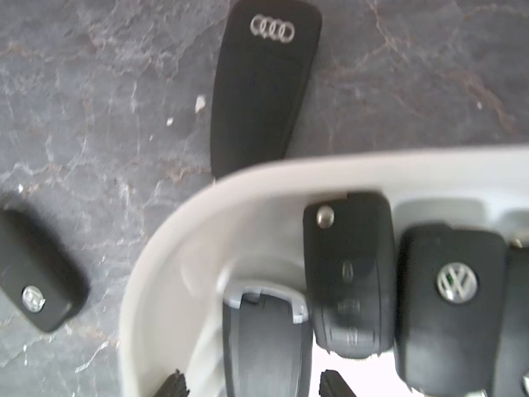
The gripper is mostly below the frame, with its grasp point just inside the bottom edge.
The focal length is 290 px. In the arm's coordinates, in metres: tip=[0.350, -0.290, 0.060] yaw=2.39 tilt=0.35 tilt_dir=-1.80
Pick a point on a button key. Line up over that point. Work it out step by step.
Button key: pixel (347, 274)
Going straight down, the gripper lands at: (263, 346)
Offset right in the image: about 0.033 m
Offset up in the image: about 0.032 m
Image right, in the arm's axes = (cos(yaw), sin(yaw)) = (cos(2.39), sin(2.39)) = (-0.731, 0.683)
Image up, in the arm's axes = (-sin(yaw), cos(yaw)) = (-0.683, -0.731)
Move = offset right * image right + offset up * image up = 0.033 * (-0.731, 0.683) + 0.032 * (-0.683, -0.731) = (-0.046, -0.001) m
Goal = tip + move = (0.350, -0.290) + (-0.046, -0.001) = (0.304, -0.291) m
Distance to move = sqrt((-0.046)^2 + (-0.001)^2) = 0.046 m
Already lined up (within 0.02 m)? 0.046 >= 0.02, so no
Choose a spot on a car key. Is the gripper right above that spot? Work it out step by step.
Car key: pixel (264, 367)
Going straight down, the gripper lands at: (263, 346)
Offset right in the image: about 0.001 m
Offset up in the image: about -0.009 m
Image right, in the arm's axes = (cos(yaw), sin(yaw)) = (cos(2.39), sin(2.39)) = (-0.731, 0.683)
Image up, in the arm's axes = (-sin(yaw), cos(yaw)) = (-0.683, -0.731)
Move = offset right * image right + offset up * image up = 0.001 * (-0.731, 0.683) + (-0.009) * (-0.683, -0.731) = (0.005, 0.007) m
Goal = tip + move = (0.350, -0.290) + (0.005, 0.007) = (0.355, -0.283) m
Distance to move = sqrt(0.005^2 + 0.007^2) = 0.009 m
Lined up (within 0.02 m)? 0.009 < 0.02, so yes
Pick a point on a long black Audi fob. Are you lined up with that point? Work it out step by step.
Long black Audi fob: pixel (264, 97)
Going straight down, the gripper lands at: (263, 346)
Offset right in the image: about 0.001 m
Offset up in the image: about 0.093 m
Image right, in the arm's axes = (cos(yaw), sin(yaw)) = (cos(2.39), sin(2.39)) = (-0.731, 0.683)
Image up, in the arm's axes = (-sin(yaw), cos(yaw)) = (-0.683, -0.731)
Move = offset right * image right + offset up * image up = 0.001 * (-0.731, 0.683) + 0.093 * (-0.683, -0.731) = (-0.064, -0.067) m
Goal = tip + move = (0.350, -0.290) + (-0.064, -0.067) = (0.286, -0.357) m
Distance to move = sqrt((-0.064)^2 + (-0.067)^2) = 0.093 m
Lined up (within 0.02 m)? 0.093 >= 0.02, so no
